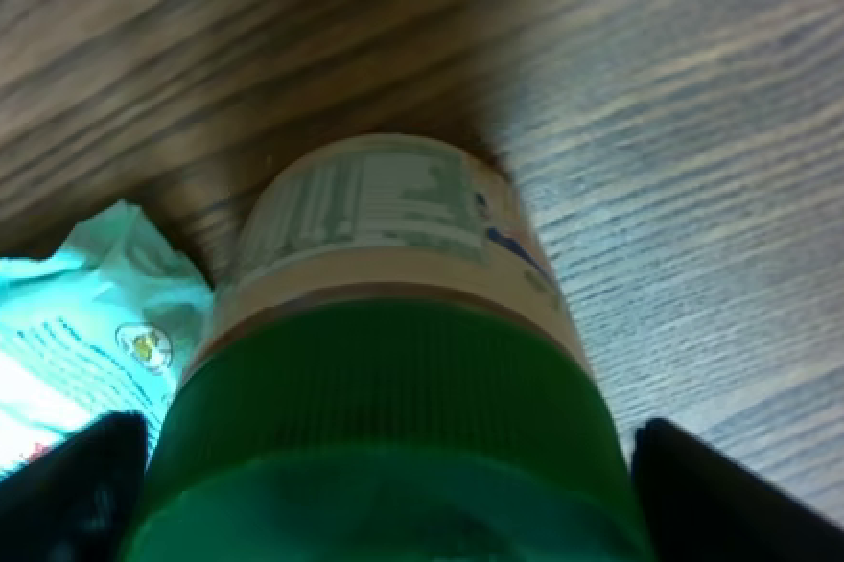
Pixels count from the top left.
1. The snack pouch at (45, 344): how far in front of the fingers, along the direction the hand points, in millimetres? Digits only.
30
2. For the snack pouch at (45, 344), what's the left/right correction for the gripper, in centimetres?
left by 6.9
